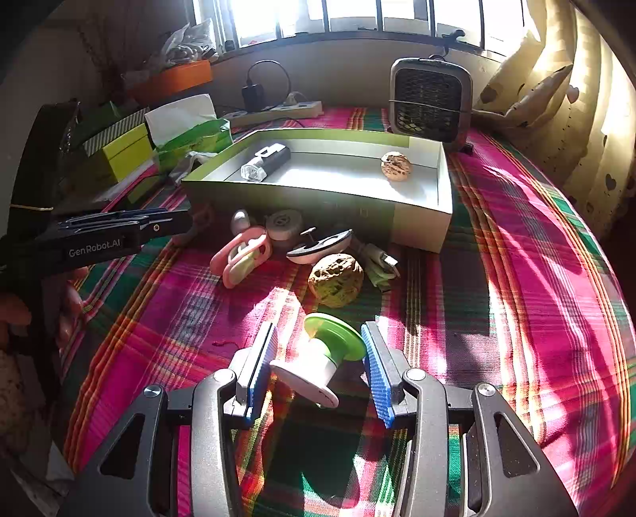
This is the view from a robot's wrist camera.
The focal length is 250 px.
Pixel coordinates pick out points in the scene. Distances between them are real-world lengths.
Straight-line distance, the spot at <314, 350> to the spot at <370, 312>: 5cm.
Straight-line distance, the spot at <274, 109> to the spot at <288, 309>: 49cm.
Straight-line distance, the spot at <448, 254> to the spot at <265, 89>: 69cm.
